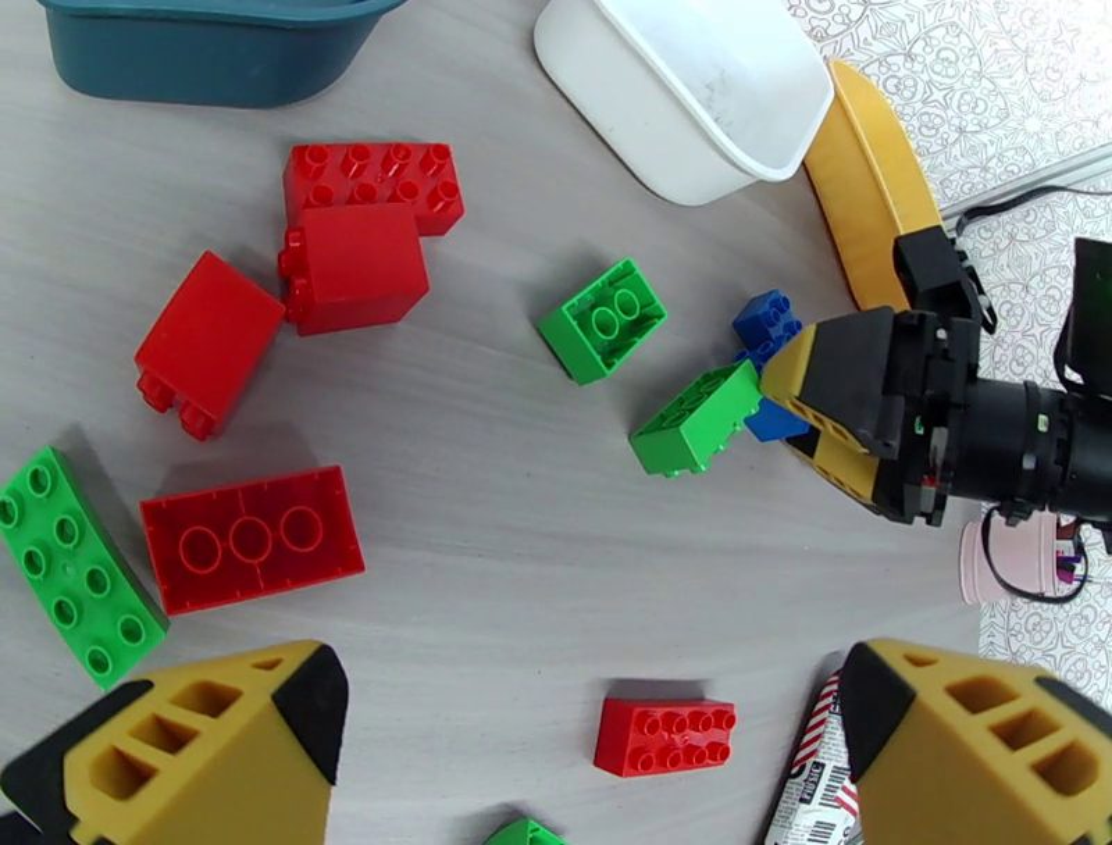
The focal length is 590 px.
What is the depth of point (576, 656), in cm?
21.7
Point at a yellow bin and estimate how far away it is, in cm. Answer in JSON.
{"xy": [862, 166], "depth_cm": 37.0}
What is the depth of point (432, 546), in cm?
19.3
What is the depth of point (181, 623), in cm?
13.5
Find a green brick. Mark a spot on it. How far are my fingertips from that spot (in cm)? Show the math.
Where the fingertips would meet: pixel (587, 696), depth ≈ 9.0 cm
Green brick: pixel (597, 330), depth ≈ 23.9 cm
Ahead = object depth − fingertip depth = 23.9 − 9.0 = 14.9 cm
Right of the fingertips ≈ 0.7 cm
Down from the fingertips ≈ -8.1 cm
Distance = √(ahead² + right² + down²) = √(14.9² + 0.7² + (-8.1)²) = 17.0 cm
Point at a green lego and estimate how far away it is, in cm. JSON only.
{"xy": [692, 430], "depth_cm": 23.5}
